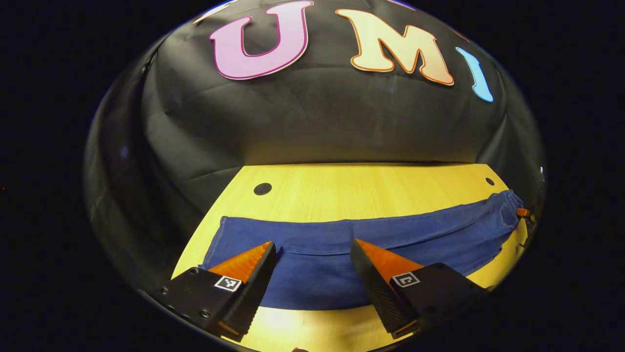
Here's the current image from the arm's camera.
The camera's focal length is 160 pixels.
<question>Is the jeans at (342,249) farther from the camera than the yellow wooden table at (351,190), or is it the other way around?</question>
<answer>yellow wooden table</answer>
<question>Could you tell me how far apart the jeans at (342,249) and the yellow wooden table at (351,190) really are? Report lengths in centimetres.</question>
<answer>19.0</answer>
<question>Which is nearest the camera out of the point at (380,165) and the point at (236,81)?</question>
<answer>point at (236,81)</answer>
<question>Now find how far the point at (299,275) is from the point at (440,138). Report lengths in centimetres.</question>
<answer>59.9</answer>
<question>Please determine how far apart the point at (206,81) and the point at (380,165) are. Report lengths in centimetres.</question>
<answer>61.7</answer>
